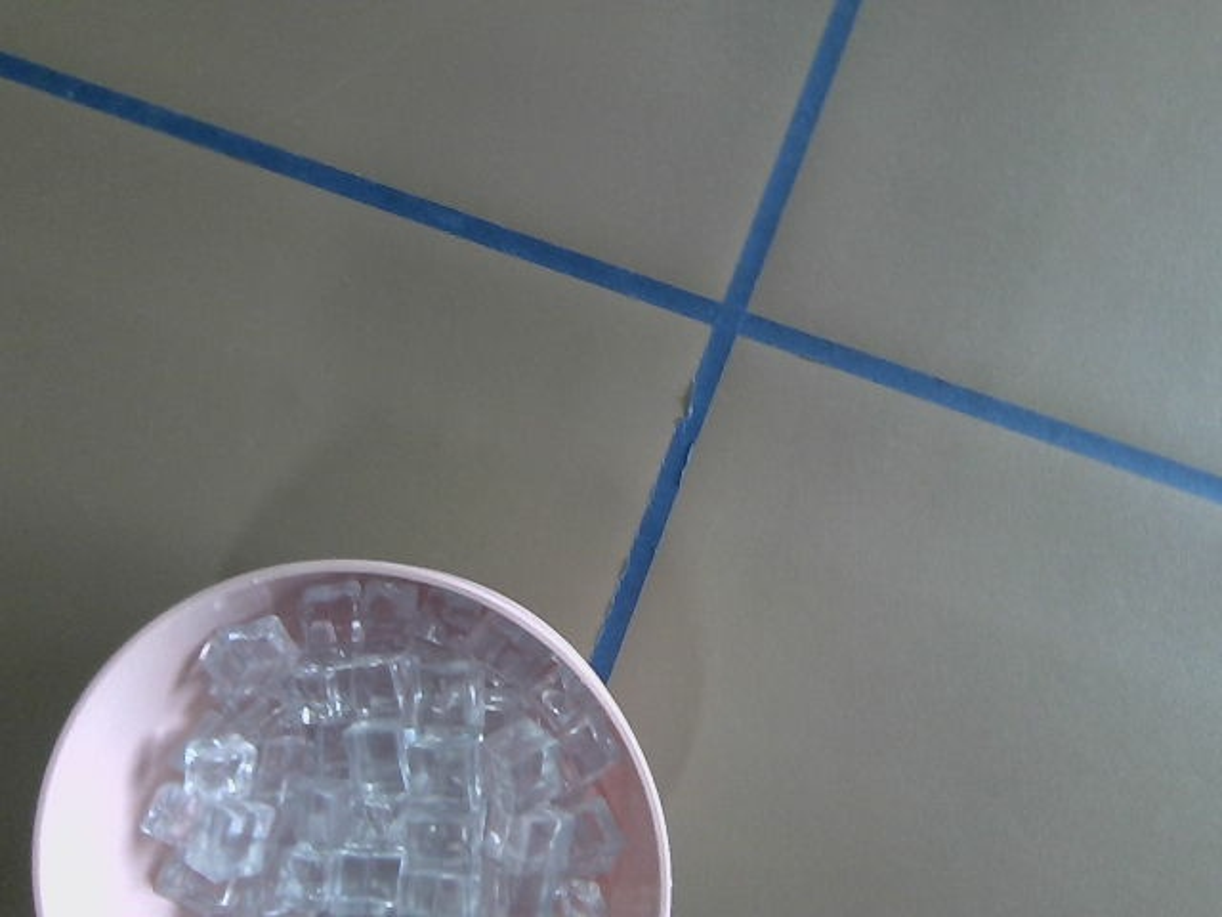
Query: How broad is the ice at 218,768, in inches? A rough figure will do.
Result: Close to 1 in.
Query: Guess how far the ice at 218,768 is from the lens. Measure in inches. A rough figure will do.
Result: The ice at 218,768 sits about 12 in away.
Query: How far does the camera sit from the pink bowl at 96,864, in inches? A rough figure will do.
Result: Its depth is about 12 in.
